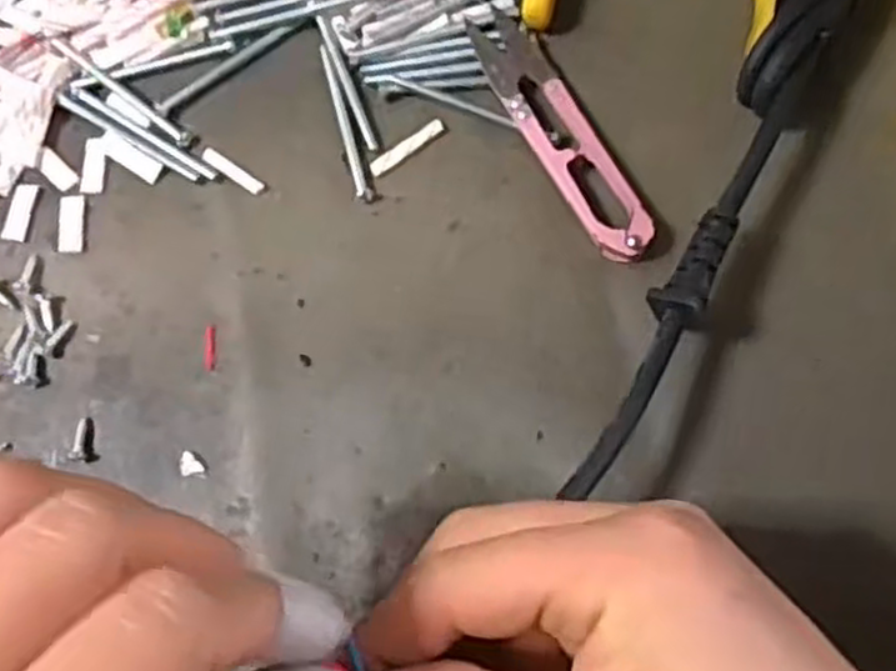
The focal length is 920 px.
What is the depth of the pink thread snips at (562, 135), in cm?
30.7
